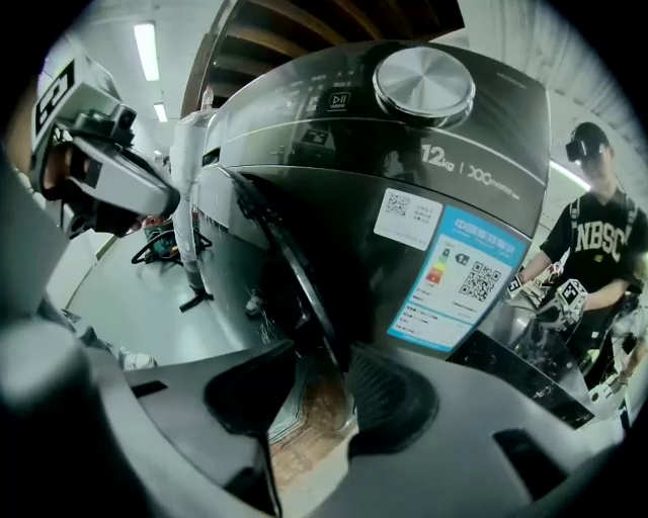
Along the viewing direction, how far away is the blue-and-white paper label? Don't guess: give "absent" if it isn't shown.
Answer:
About 8.1 centimetres.
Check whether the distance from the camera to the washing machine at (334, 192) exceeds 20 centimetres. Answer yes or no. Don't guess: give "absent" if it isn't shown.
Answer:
No.
